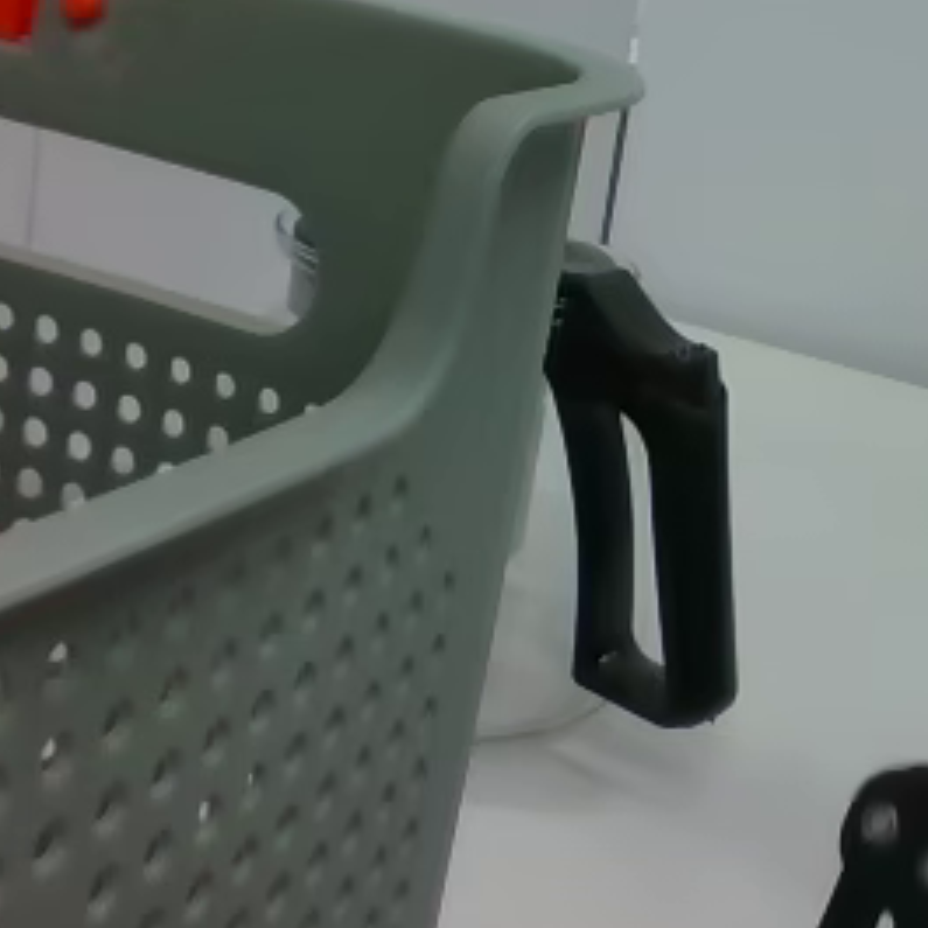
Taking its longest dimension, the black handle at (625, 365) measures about 11 cm.
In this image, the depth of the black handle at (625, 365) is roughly 49 cm.
